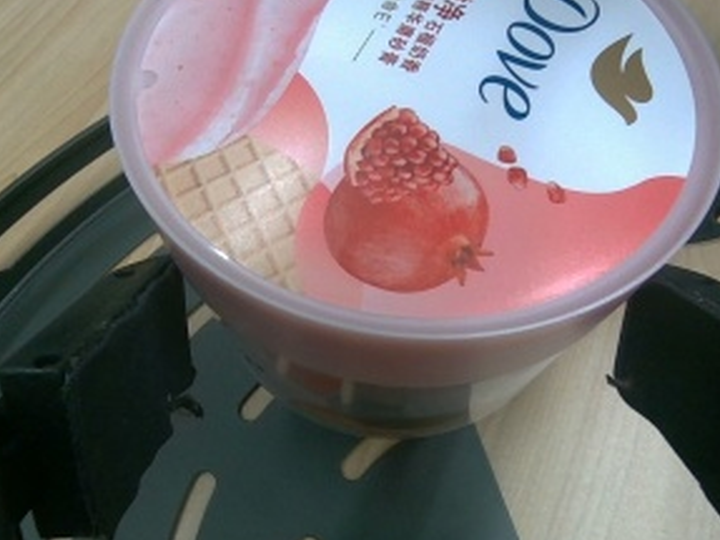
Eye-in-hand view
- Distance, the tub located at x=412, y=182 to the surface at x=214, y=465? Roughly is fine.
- 0.15 meters
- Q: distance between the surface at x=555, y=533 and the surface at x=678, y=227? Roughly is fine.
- 0.14 meters
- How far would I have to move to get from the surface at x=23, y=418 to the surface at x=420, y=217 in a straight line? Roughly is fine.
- 0.05 meters
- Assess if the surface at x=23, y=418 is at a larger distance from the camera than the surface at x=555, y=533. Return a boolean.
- false
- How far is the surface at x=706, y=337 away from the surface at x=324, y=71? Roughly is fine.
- 0.06 meters
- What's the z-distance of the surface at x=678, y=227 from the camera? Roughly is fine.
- 0.07 meters
